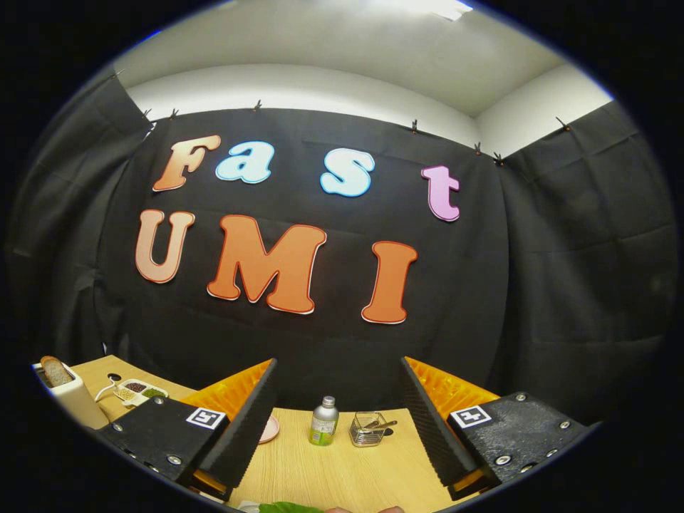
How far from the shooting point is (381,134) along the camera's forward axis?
86.6cm

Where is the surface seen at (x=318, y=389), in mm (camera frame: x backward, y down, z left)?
(-644, 495, 79)

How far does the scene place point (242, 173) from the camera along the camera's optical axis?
2.543 ft

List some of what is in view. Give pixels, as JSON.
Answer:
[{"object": "table", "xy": [335, 470]}, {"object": "bread", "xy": [55, 371]}, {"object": "toaster", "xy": [72, 399]}]

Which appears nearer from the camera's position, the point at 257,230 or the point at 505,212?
the point at 257,230

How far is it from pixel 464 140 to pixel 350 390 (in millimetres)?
2077

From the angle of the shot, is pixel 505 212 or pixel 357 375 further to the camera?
pixel 505 212

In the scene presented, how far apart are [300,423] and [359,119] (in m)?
1.314

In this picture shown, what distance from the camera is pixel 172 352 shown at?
0.624 meters

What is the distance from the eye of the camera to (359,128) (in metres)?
0.863

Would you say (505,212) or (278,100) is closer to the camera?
(505,212)

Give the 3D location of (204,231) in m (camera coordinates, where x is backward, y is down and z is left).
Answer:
(-0.718, -0.106, 0.481)

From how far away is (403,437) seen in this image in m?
0.428

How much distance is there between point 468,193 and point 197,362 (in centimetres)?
129.3

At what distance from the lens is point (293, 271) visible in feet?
2.348

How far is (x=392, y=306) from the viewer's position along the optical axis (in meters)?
0.727

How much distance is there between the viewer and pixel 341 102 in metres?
1.377

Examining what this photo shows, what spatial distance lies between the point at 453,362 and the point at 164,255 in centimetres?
116.2
